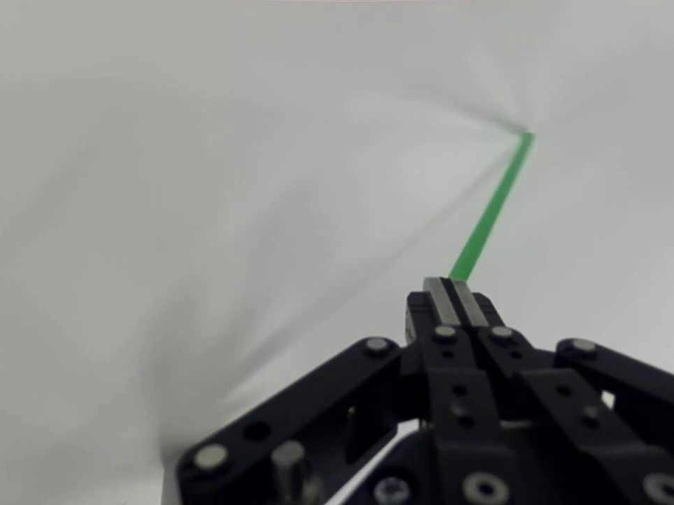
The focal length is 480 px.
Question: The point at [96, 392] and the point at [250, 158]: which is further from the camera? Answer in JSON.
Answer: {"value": "point at [96, 392]"}

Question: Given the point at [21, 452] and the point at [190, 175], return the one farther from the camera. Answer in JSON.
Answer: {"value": "point at [21, 452]"}

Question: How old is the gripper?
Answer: The photo can't tell me its age.

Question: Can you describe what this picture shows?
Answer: A black gripper with its jaws together is next to a thin green strip, over a plain pale surface with soft shadows.

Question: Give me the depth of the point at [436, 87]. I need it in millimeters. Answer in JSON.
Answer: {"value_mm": 306}

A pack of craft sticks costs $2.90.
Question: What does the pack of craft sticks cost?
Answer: $2.90

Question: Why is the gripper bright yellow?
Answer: It isn't yellow; it's mostly black.

